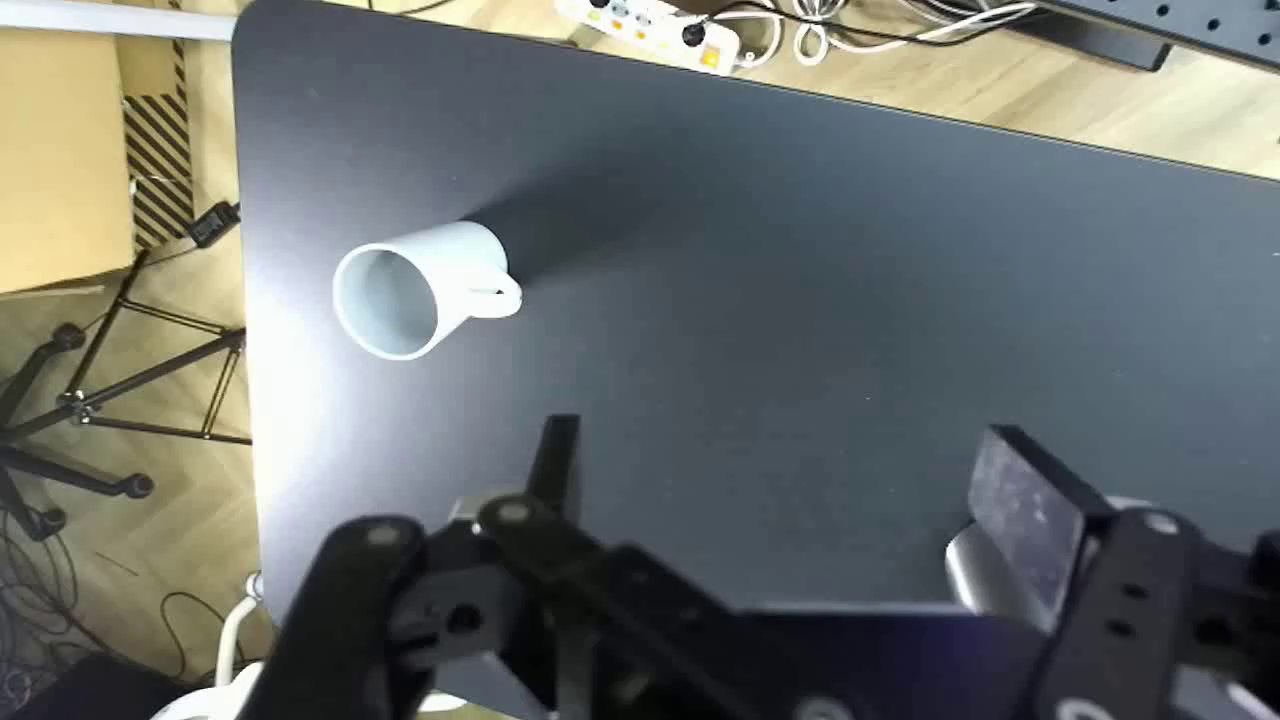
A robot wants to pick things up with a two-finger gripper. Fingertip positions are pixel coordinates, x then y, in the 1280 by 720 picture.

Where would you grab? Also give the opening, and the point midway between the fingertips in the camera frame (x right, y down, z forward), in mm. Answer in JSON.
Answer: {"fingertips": [[380, 230], [450, 342]], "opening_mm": 90, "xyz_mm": [-160, -53, 515]}

